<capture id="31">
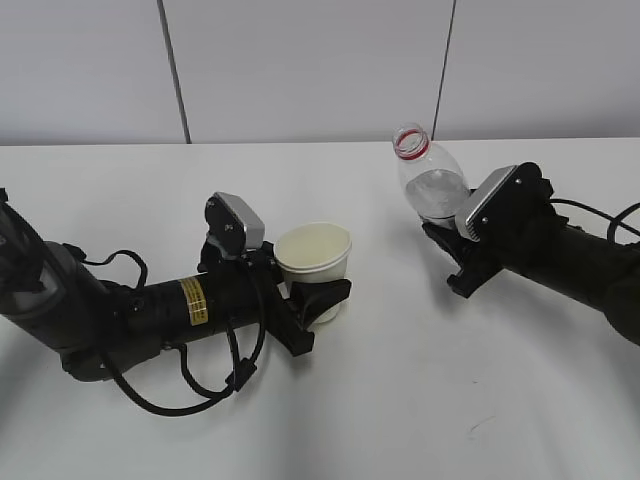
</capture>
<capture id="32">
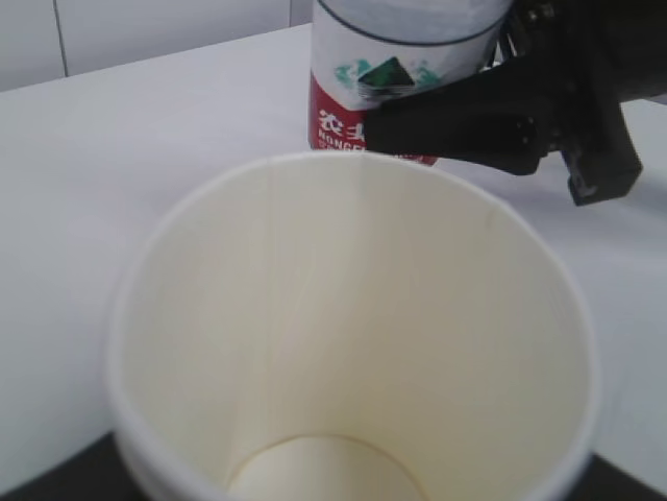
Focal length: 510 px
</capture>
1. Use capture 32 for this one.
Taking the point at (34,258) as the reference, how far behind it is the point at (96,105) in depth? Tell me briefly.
Depth difference is 140 millimeters.
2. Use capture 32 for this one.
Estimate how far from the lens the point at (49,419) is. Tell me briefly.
About 149 millimeters from the camera.
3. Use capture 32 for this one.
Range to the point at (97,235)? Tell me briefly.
226 millimeters, roughly.
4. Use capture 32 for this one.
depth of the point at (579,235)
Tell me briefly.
It's about 279 millimeters away.
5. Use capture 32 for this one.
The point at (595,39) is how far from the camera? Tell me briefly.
172 millimeters, roughly.
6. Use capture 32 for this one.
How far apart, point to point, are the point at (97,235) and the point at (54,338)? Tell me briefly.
Best guess: 62 millimeters.
